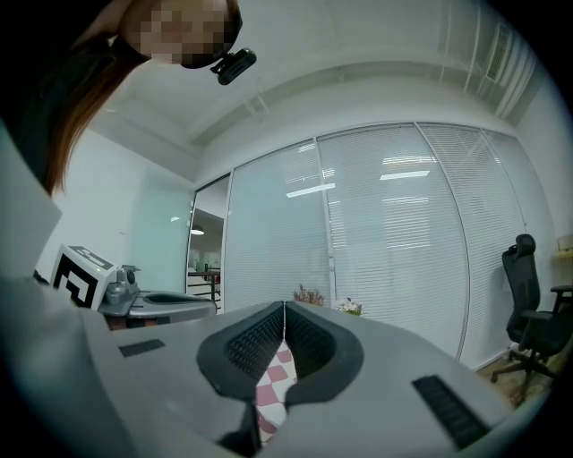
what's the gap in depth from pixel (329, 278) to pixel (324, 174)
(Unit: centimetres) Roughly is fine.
18

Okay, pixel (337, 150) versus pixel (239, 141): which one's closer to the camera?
pixel (337, 150)

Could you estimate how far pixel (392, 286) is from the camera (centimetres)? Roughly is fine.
73

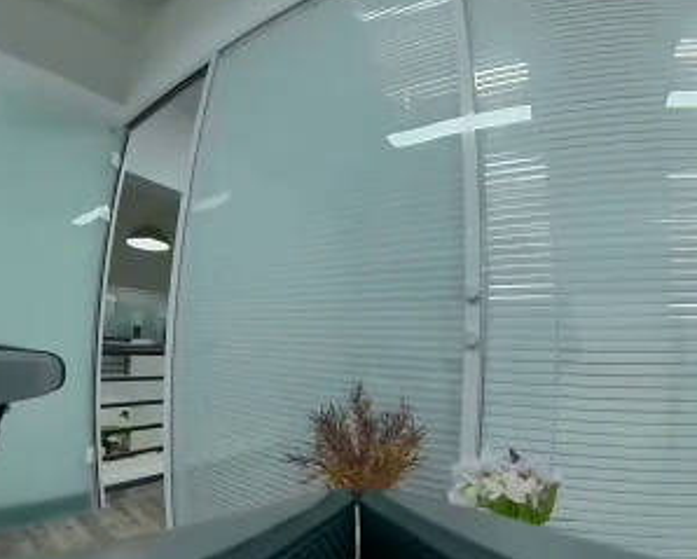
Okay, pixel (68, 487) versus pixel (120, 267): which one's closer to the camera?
pixel (68, 487)

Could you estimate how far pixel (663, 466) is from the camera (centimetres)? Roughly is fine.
45

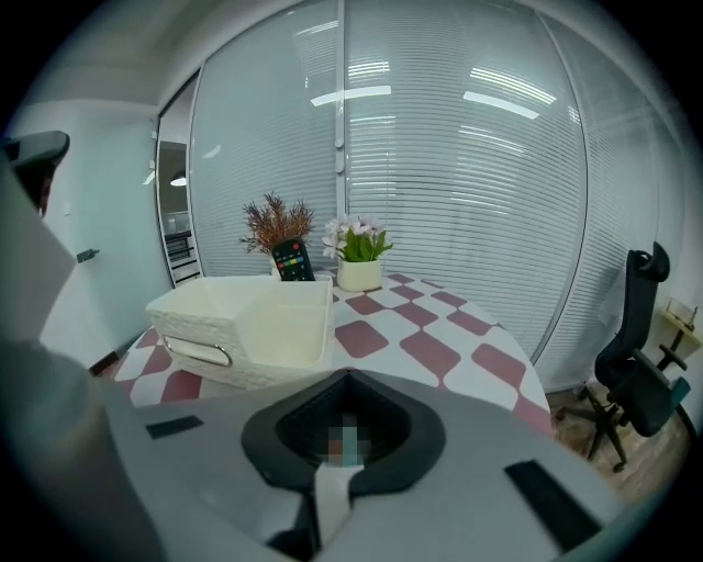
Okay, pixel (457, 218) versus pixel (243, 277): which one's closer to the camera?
pixel (243, 277)

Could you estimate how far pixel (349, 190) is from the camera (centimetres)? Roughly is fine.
56

